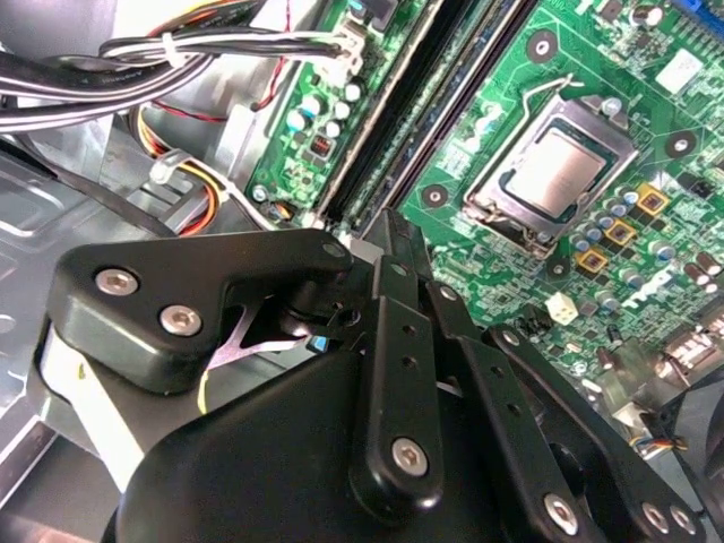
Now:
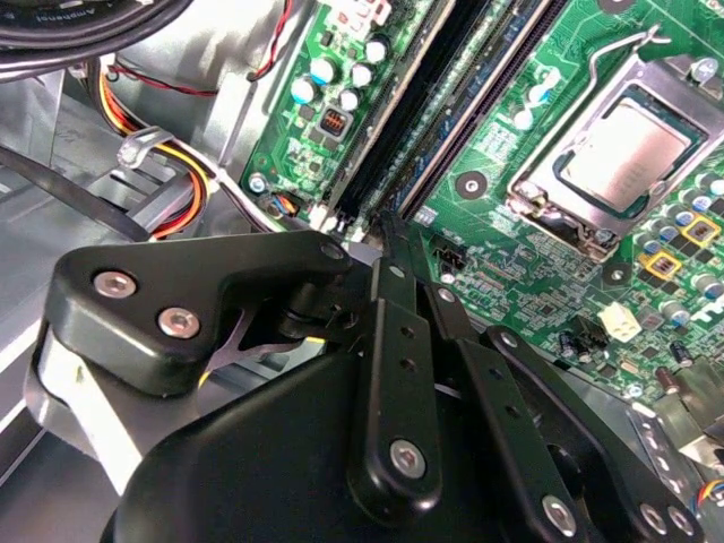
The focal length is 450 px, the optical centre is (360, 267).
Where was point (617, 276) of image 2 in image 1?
[558, 270]
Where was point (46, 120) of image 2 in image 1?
[98, 148]
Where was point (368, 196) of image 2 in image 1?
[350, 204]
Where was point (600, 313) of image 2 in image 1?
[546, 302]
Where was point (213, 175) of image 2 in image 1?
[224, 188]
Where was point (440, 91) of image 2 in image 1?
[407, 120]
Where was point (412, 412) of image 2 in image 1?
on the gripper
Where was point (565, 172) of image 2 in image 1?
[508, 186]
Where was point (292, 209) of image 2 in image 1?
[287, 215]
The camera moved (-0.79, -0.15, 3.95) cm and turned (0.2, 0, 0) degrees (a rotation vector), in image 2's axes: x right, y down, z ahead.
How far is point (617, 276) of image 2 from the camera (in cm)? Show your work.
Same point in image 1: (558, 270)
Lens distortion: small
Without the rotation = (558, 270) rotated by (-0.2, 0, 0) degrees = (558, 272)
Disparity in x = 558 - 617 = -59 px
Pixels from centre = 558 - 360 = 198 px
Depth = (focal length * move right - pixels from centre * move ahead) / disparity = (450 * (-0.79) - 198 * 3.95) / (-59) = (-355.5 - 782.1) / (-59) = -1137.6 / (-59) = 19.3 cm
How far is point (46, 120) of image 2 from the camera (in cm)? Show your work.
Same point in image 1: (98, 148)
Lens distortion: small
Without the rotation = (98, 148) rotated by (-0.2, 0, 0) degrees = (98, 150)
Disparity in x = 98 - 46 = 52 px
Pixels from centre = 98 - 360 = -262 px
Depth = (focal length * move right - pixels from centre * move ahead) / disparity = (450 * (-0.79) - (-262) * 3.95) / 52 = (-355.5 - (-1034.9)) / 52 = 679.4 / 52 = 13.1 cm
